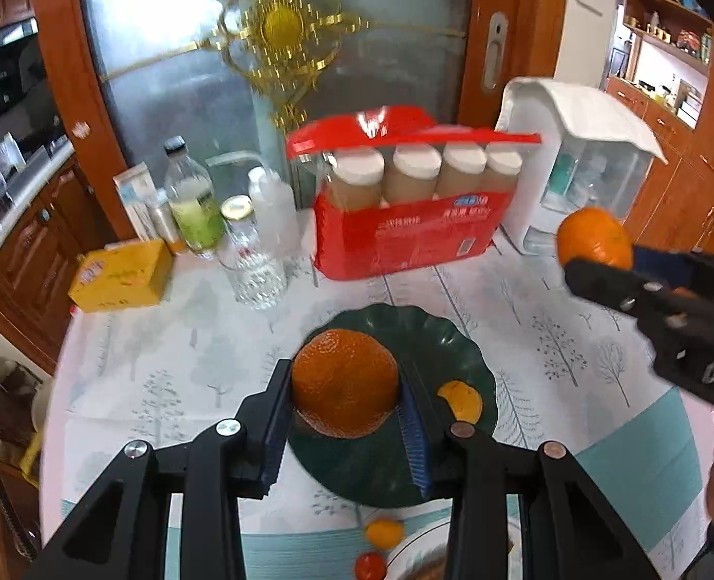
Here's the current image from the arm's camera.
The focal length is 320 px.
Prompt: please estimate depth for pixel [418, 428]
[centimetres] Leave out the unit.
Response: 8.2

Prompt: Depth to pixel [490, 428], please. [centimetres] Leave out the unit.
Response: 29.8

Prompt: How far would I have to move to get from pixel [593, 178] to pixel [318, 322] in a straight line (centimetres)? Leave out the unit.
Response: 49.1

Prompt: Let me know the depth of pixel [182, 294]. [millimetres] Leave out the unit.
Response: 431

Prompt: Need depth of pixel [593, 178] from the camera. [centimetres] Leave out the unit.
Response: 38.5

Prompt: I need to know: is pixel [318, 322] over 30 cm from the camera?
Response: yep

